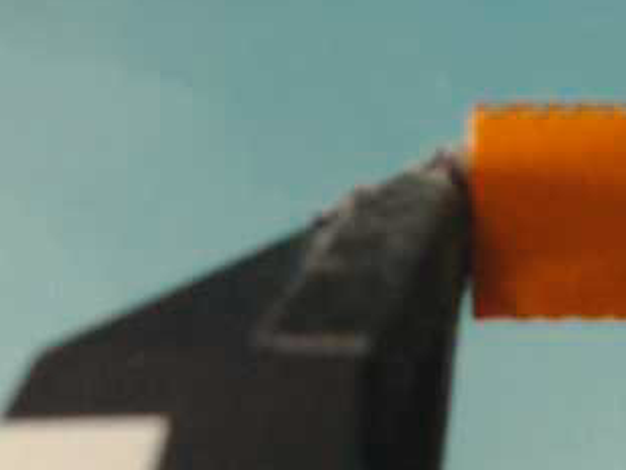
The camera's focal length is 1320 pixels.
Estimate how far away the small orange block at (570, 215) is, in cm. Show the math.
Actual size ≈ 2.2 cm
Opposite edges: (570, 106), (570, 315)
Size in the image = 315 - 106 = 209 px
Depth = focal length · actual size / size in the image = 1320 · 2.2 / 209 = 13.9 cm
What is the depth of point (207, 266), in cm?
35.4
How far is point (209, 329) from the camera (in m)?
0.093
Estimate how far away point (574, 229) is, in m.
0.137
